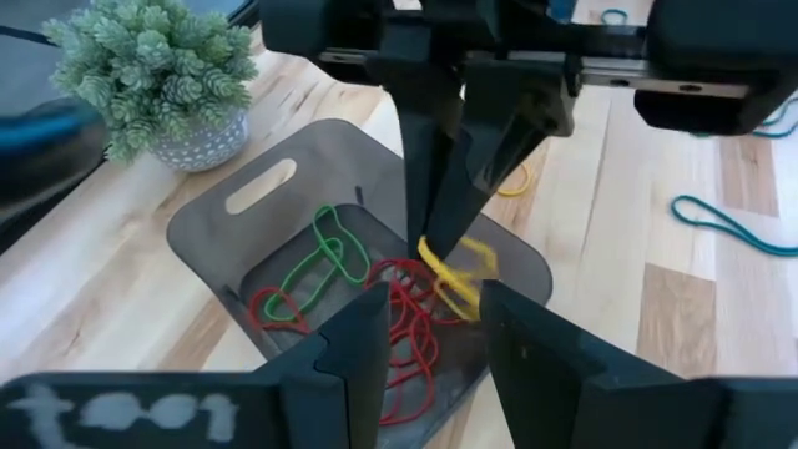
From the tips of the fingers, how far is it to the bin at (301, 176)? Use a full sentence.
The separation between the fingertips and the bin at (301, 176) measures 22.2 centimetres.
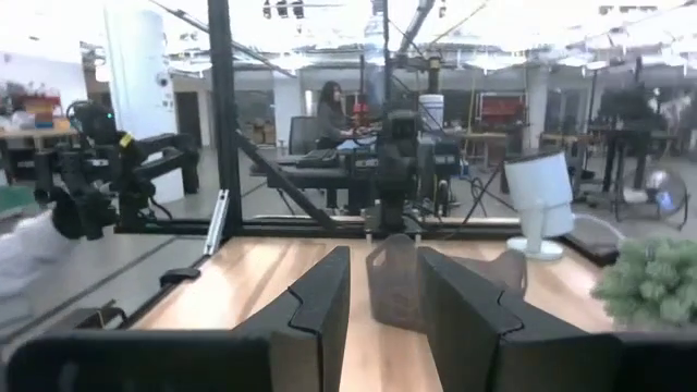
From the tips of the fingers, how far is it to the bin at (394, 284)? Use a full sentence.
The separation between the fingertips and the bin at (394, 284) measures 34.7 centimetres.
